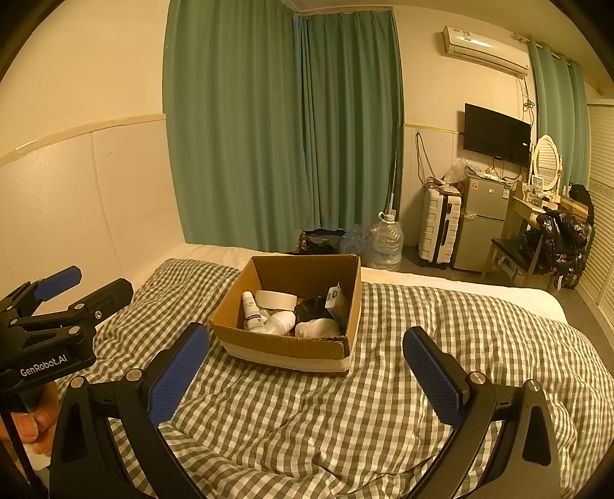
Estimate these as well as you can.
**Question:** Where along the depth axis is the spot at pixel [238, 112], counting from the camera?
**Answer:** approximately 1.17 m

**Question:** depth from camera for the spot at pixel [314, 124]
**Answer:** approximately 2.03 m

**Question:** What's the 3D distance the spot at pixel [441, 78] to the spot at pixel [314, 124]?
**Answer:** approximately 1.33 m

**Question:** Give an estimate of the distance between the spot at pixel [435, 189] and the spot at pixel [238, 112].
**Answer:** approximately 1.51 m

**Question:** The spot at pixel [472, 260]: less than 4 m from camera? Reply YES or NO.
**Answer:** YES

